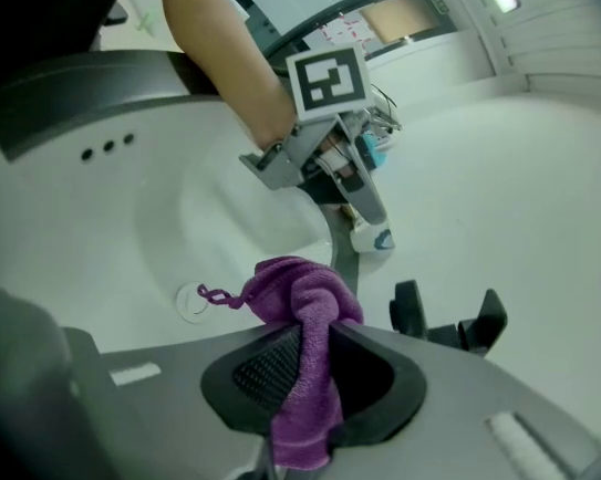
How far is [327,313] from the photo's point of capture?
0.329ft

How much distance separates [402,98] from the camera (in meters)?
1.267

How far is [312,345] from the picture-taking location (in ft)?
0.301

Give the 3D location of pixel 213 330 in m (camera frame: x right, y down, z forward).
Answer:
(-0.127, 0.129, 0.214)

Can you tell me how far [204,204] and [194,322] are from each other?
7.04 inches

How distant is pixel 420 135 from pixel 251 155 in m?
1.324

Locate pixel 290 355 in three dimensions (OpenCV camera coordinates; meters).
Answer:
(-0.007, 0.063, 0.082)

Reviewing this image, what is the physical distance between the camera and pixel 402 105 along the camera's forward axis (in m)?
1.273

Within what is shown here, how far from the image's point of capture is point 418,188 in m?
0.461

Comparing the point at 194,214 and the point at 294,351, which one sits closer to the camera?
the point at 294,351

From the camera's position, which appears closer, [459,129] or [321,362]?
[321,362]

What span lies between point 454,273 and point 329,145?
0.290 metres

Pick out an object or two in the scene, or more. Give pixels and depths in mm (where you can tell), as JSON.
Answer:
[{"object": "faucet", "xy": [448, 325]}, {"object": "cloth", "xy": [302, 365], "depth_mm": 85}]

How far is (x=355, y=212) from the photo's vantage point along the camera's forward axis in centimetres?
38.7

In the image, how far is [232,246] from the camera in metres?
0.277

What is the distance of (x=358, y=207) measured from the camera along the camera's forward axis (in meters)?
0.177

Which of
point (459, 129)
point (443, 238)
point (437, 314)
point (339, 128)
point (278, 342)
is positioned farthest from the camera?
point (459, 129)

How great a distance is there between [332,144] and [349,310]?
143 millimetres
